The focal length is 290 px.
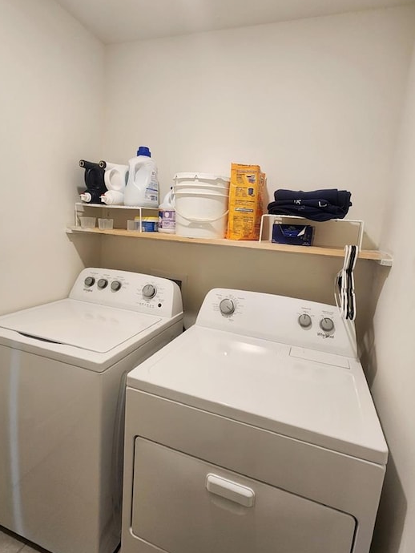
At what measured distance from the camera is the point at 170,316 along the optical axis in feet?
4.60

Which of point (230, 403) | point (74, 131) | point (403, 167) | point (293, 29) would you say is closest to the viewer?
point (230, 403)

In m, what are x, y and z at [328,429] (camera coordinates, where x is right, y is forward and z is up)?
(0.30, 0.71, -0.37)

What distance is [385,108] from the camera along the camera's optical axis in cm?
122

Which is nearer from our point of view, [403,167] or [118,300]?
[403,167]

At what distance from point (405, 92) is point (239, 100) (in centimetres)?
74

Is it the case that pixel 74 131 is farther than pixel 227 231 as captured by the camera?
Yes

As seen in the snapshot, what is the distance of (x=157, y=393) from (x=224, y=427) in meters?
0.21

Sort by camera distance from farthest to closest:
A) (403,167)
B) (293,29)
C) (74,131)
(74,131) > (293,29) > (403,167)

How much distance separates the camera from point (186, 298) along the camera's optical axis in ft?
5.49

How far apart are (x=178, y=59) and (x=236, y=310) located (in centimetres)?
136

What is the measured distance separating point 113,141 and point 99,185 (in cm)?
38

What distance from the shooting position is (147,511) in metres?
0.93

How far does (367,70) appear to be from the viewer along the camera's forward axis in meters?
1.22

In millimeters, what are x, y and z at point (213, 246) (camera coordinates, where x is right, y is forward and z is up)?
(35, 1570, 164)

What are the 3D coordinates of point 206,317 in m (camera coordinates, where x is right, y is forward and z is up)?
(0.00, 1.32, -0.18)

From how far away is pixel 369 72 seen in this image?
4.01 ft

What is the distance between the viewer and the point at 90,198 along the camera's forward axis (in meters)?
1.53

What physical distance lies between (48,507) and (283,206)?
1.50 meters

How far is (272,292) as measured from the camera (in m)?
1.50

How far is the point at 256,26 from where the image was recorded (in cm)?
137

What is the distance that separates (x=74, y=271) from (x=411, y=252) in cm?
160

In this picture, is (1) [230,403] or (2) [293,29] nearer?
(1) [230,403]
